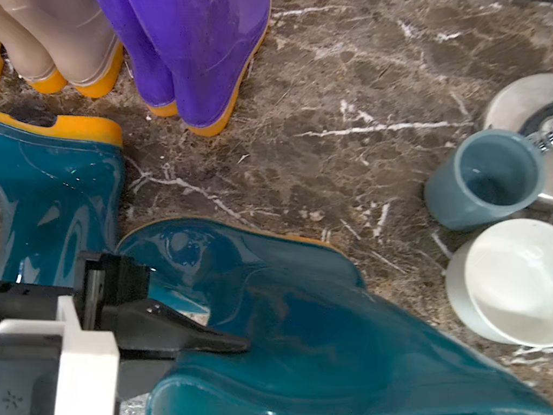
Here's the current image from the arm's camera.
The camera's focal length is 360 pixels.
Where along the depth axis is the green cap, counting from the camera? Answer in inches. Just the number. not visible
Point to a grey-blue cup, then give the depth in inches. <488, 179>, 16.7in
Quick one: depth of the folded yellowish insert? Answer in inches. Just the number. no folded yellowish insert in this image
